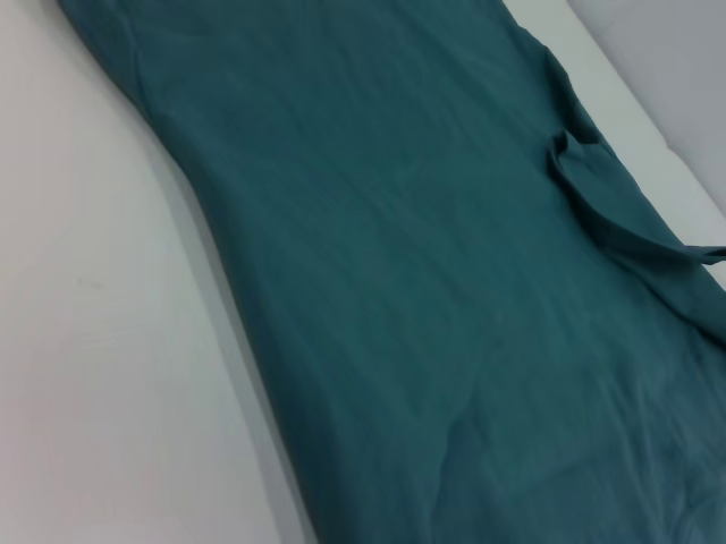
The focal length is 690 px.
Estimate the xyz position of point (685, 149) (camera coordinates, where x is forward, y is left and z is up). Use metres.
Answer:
(0.891, -0.422, 0.164)

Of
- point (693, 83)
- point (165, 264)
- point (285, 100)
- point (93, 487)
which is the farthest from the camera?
point (693, 83)

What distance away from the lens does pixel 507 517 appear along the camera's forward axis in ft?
0.882

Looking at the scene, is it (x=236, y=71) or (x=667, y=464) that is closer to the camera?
(x=236, y=71)

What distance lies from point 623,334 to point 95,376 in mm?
333

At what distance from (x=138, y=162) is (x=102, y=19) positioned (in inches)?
2.70

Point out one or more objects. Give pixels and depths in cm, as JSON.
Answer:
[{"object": "shirt", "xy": [431, 285], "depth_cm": 32.6}]

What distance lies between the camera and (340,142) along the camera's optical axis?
0.348 m

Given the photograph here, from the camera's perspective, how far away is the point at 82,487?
17.8 cm

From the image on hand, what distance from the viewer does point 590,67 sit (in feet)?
2.805

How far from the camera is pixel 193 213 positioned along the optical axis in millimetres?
260

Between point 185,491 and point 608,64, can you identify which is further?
point 608,64

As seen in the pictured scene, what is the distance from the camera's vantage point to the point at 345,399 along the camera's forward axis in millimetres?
243

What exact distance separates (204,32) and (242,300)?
0.487 feet

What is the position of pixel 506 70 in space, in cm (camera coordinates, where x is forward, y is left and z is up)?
(58.9, -12.8, 17.5)

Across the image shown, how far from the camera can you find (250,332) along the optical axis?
0.798 ft

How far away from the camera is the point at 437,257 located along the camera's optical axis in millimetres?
343

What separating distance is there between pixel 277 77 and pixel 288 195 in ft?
0.272
